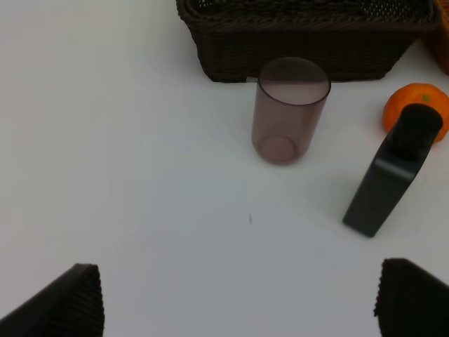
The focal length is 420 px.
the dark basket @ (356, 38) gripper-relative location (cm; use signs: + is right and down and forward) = (14, -3, 38)
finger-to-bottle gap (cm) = 25
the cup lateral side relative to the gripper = right
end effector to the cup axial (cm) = 30
